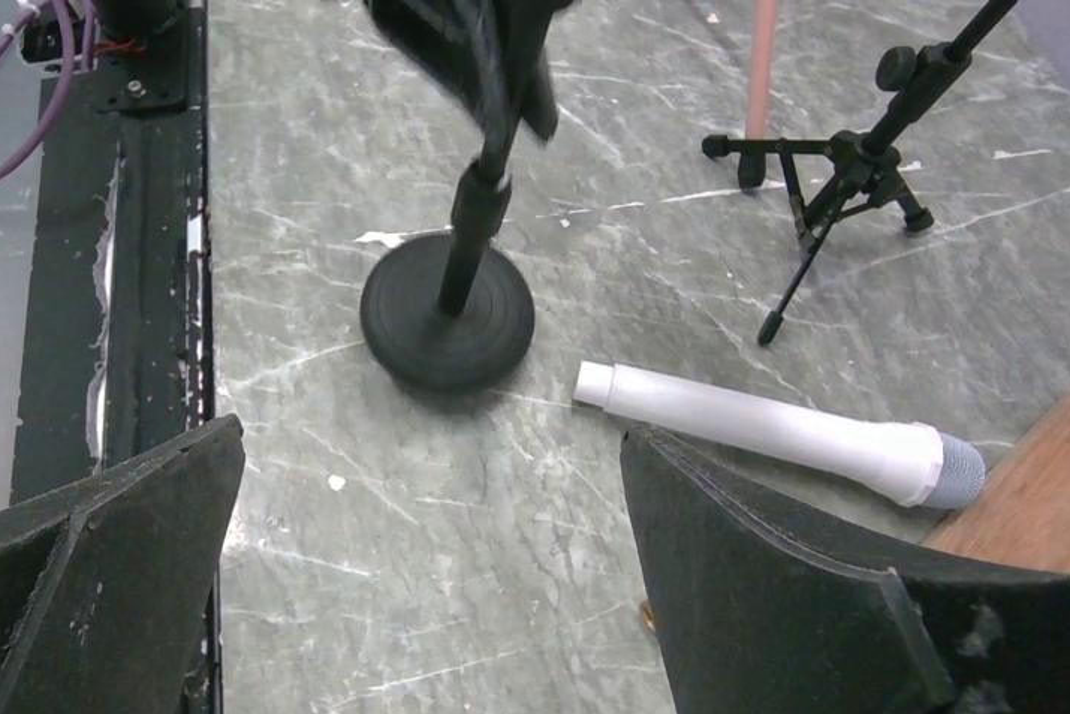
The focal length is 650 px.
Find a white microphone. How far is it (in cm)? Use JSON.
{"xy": [763, 431], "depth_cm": 38.1}
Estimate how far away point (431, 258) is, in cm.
40.2
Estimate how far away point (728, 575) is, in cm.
9.0
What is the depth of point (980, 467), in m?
0.36
